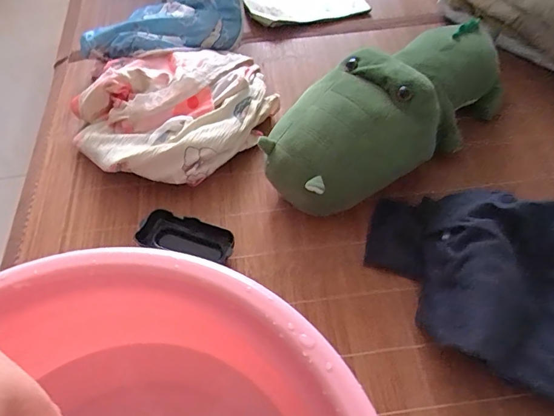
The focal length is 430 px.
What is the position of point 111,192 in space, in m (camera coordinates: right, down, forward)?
(-0.211, -0.020, 0.550)

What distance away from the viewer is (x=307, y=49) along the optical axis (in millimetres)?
720

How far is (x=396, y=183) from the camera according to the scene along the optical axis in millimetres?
506

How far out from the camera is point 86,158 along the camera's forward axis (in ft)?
1.890

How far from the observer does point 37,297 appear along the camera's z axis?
0.328 metres

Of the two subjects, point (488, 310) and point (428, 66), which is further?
point (428, 66)

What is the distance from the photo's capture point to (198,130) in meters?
0.541

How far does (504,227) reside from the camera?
427 millimetres

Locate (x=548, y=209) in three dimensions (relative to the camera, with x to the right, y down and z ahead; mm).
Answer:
(274, 2, 432)

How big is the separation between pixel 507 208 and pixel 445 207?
0.061m

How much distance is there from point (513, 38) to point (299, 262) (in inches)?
19.30

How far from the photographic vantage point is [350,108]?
0.481m

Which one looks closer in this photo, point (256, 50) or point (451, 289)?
point (451, 289)

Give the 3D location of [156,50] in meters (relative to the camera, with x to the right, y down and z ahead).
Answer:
(-0.175, -0.230, 0.624)

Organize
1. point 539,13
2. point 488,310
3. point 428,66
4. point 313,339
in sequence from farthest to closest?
1. point 539,13
2. point 428,66
3. point 488,310
4. point 313,339

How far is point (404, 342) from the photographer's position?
42.8cm

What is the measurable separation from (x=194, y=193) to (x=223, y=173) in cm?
4.5

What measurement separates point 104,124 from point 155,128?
0.089 meters

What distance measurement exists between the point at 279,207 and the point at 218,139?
0.111 m

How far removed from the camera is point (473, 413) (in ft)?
1.284

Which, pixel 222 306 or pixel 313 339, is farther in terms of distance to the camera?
pixel 222 306

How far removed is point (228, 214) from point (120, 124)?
18.5cm

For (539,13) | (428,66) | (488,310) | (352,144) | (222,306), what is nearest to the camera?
(222,306)
